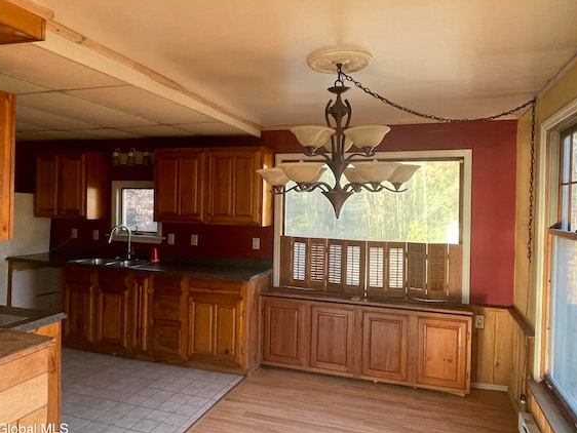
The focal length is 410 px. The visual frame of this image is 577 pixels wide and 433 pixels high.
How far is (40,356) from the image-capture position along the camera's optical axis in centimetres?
161

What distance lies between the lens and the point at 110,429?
2786 mm

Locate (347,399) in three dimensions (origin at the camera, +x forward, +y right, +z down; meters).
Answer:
(3.38, 0.47, 1.48)

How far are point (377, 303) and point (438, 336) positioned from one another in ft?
1.82

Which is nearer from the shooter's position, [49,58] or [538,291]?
[49,58]

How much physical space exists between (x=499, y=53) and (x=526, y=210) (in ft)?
5.41

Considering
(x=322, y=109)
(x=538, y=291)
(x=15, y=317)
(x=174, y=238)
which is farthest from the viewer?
(x=174, y=238)

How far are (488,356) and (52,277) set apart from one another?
4.57 metres

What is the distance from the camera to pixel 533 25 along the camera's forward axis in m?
1.76

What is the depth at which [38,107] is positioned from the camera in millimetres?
2967

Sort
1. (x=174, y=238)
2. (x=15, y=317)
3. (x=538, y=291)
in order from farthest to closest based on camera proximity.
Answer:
(x=174, y=238)
(x=538, y=291)
(x=15, y=317)

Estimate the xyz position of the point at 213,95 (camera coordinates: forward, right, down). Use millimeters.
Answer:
(3032, -563, -899)

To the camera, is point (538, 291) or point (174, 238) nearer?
point (538, 291)

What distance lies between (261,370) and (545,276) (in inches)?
98.7

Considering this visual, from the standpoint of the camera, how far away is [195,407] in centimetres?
312

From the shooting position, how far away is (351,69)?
7.38ft

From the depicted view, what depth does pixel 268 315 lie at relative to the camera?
156 inches

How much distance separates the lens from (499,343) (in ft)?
11.8

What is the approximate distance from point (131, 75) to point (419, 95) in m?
1.91

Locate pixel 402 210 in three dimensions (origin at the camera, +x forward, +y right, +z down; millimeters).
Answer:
(3887, 1071, -55)

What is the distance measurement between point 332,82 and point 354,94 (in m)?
0.36

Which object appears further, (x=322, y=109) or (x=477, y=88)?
(x=322, y=109)

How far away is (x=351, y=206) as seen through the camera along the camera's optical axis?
4018mm
